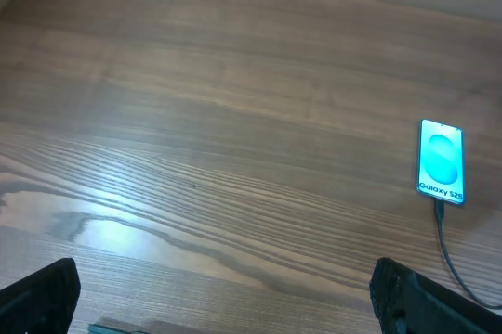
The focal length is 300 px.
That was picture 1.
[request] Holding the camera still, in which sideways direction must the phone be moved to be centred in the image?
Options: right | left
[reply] left
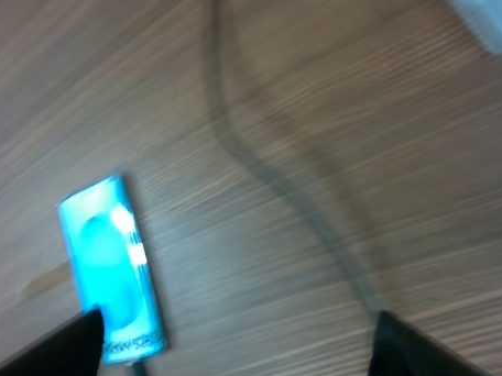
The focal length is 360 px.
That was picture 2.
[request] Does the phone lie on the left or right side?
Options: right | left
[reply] left
